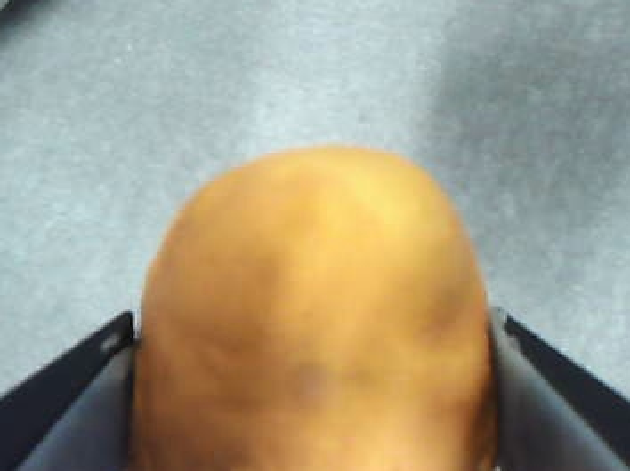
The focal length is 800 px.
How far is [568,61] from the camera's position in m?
0.254

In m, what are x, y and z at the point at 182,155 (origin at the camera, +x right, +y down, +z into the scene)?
(-0.046, -0.028, 0.276)

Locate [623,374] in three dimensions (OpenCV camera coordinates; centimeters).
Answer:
(9.8, 4.4, 26.0)

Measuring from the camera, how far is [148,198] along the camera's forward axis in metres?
0.279

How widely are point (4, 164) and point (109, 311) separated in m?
0.065

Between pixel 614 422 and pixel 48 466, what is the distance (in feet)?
0.215

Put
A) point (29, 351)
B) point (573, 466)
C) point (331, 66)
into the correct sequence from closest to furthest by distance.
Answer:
1. point (573, 466)
2. point (331, 66)
3. point (29, 351)

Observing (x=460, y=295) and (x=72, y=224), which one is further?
(x=72, y=224)

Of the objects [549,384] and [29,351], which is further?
[29,351]

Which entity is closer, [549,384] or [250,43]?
[549,384]

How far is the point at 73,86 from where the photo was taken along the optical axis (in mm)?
280

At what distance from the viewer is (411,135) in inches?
10.39

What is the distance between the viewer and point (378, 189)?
4.46 inches

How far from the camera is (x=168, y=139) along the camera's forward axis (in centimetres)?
27.6

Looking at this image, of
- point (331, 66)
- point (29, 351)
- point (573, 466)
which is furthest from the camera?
point (29, 351)

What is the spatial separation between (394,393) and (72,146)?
0.690 feet

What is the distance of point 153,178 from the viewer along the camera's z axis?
0.913 ft

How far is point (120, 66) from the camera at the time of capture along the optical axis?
0.277 metres

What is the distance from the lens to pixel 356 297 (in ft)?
0.337

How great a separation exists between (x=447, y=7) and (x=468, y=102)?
0.104 ft

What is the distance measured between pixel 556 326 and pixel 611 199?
4.4 centimetres

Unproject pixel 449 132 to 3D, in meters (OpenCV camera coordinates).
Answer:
(0.044, -0.034, 0.262)

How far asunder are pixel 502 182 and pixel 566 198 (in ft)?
0.067
